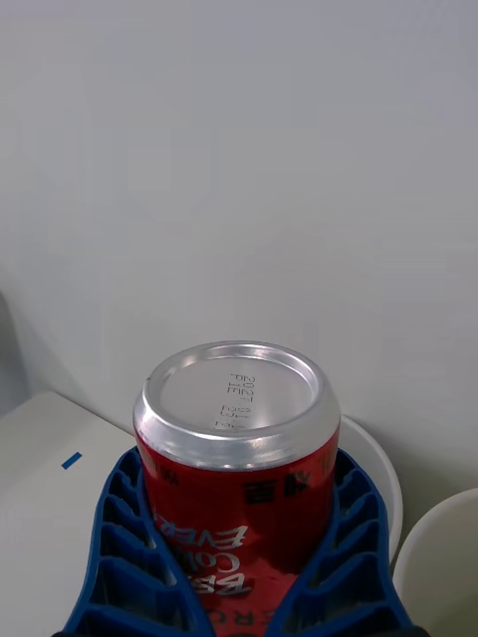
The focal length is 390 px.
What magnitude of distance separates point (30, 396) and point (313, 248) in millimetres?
1015

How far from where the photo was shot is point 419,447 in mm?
351

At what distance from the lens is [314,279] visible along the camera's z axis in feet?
1.08

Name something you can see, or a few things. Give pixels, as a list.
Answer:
- can (240, 428)

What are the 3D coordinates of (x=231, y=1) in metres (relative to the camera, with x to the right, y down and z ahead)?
(-0.002, -0.218, 0.263)

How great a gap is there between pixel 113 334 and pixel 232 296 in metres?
0.27

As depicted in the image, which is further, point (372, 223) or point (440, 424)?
point (440, 424)

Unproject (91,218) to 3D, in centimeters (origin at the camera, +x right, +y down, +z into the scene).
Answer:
(-17.9, -12.9, 48.6)

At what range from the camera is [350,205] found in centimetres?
28.0

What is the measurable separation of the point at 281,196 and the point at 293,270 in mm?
63

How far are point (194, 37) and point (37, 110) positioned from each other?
0.826 ft

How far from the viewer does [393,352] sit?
319 millimetres

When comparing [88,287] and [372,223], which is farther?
[88,287]

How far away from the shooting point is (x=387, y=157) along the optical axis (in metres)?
0.25

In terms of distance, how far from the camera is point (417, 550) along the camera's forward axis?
0.872 feet

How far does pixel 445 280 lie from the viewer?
265 millimetres

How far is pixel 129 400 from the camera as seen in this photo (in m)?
0.68

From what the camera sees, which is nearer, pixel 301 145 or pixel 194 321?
pixel 301 145
